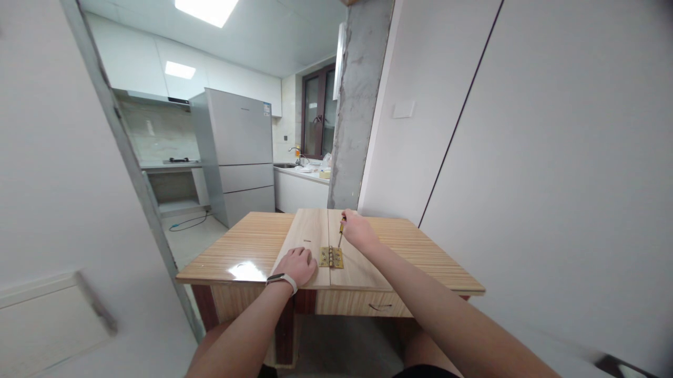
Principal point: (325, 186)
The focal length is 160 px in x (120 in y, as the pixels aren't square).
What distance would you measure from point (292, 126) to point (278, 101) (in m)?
0.513

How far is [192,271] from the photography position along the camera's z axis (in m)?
0.493

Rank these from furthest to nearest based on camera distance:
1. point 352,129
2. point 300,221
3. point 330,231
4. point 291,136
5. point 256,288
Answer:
point 291,136 > point 352,129 > point 300,221 > point 330,231 > point 256,288

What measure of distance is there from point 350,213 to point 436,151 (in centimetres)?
62.2

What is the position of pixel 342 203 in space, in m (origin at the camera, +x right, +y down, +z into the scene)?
(0.123, 0.157, 1.172)

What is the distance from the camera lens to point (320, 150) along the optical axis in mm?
2273

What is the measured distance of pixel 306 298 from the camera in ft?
1.614

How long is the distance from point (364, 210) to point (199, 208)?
238.6 cm

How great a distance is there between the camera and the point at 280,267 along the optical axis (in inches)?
18.04

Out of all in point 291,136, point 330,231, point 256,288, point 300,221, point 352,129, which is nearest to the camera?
point 256,288

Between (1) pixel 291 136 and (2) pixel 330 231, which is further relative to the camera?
(1) pixel 291 136

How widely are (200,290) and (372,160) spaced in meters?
1.045

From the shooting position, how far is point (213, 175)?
5.407 feet

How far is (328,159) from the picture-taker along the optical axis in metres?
1.699

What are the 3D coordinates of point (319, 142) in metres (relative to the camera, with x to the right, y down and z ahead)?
(-0.075, -0.797, 2.205)

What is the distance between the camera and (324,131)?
2.144 meters

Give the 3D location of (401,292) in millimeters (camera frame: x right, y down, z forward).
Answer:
(133, 247, 287)

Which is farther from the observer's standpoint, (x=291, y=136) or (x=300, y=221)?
(x=291, y=136)

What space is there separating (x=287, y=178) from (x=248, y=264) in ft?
4.550

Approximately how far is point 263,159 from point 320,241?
140.9 cm

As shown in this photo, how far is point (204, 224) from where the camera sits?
6.940 ft

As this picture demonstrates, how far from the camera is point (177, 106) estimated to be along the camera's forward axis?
5.801ft
